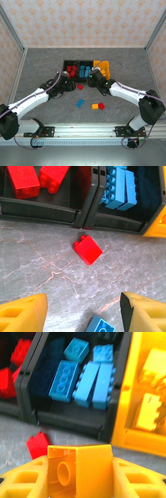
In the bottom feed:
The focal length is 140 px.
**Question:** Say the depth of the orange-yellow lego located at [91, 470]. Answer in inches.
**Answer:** Roughly 3.0 in.

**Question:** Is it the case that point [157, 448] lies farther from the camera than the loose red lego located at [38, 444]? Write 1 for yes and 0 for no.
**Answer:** 0

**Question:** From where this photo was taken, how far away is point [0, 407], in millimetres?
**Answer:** Roughly 207 mm.

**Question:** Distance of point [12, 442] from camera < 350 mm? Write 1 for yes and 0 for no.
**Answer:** 1

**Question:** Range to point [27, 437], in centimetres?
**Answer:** Roughly 22.9 cm.

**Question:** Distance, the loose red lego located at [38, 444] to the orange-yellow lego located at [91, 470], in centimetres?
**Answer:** Roughly 15.1 cm.

